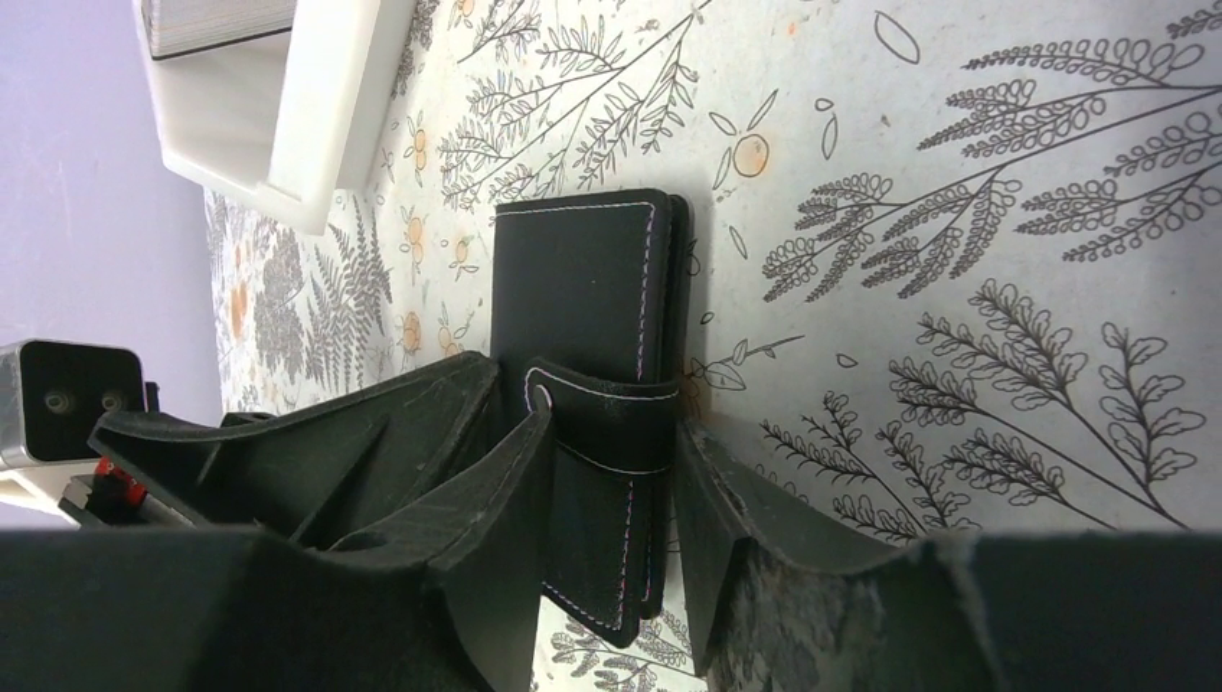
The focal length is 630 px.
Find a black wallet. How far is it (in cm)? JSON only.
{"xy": [587, 258], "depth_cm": 16.1}
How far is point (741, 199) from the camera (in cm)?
13.6
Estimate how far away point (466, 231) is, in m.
0.229
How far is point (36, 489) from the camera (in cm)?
20.3
